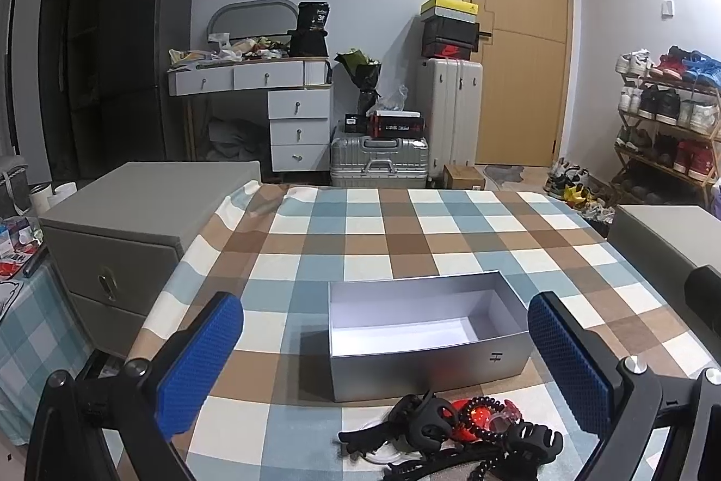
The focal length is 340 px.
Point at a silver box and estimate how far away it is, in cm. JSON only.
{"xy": [361, 161], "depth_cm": 161.1}
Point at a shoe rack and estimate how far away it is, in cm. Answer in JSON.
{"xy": [633, 80], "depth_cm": 134.9}
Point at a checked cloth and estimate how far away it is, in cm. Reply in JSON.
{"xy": [262, 446], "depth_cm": 20.1}
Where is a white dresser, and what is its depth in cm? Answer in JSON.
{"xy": [297, 87], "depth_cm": 167.4}
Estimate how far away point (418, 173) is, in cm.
165.2
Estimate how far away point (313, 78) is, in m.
1.689
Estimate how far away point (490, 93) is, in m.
2.237
